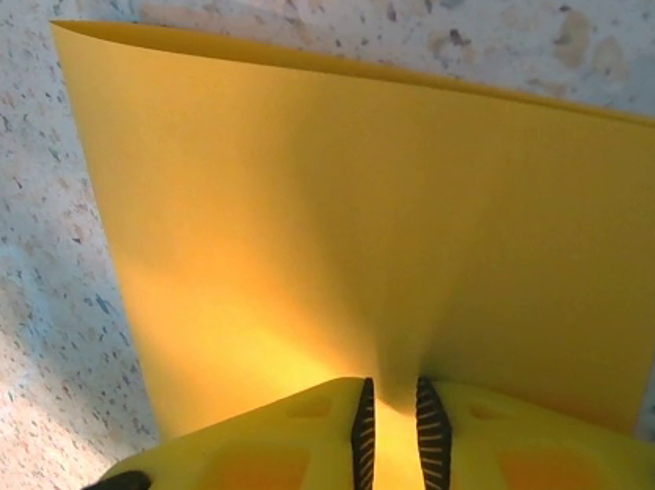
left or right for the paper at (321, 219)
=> left
